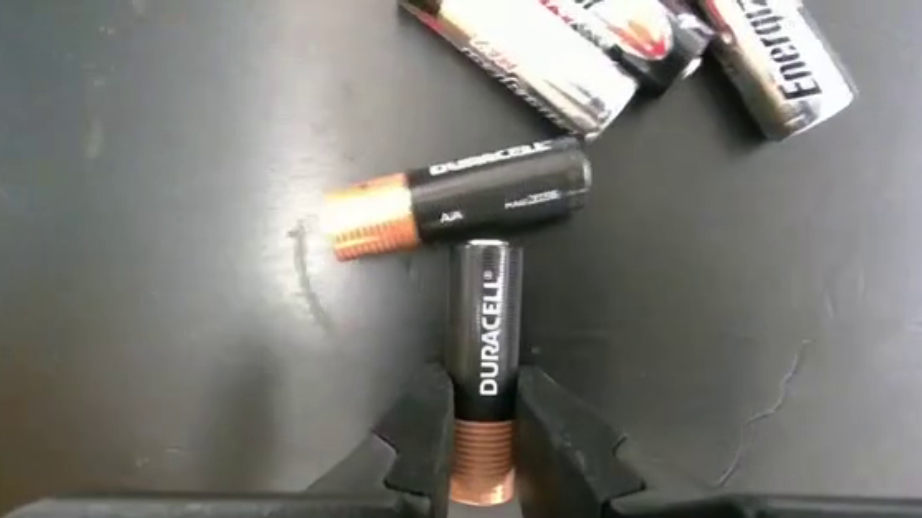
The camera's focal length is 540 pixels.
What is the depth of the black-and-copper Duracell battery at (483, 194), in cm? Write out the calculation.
True size ≈ 5.2 cm
Opposite edges: (327, 230), (590, 170)
Size in the image = sqrt((590 - 327)^2 + (230 - 170)^2) = 270 px
Distance = focal length * true size / size in the image = 540 * 5.2 / 270 = 10.4 cm
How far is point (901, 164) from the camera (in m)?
0.108
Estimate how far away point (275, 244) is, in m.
0.118
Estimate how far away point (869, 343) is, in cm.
11.1
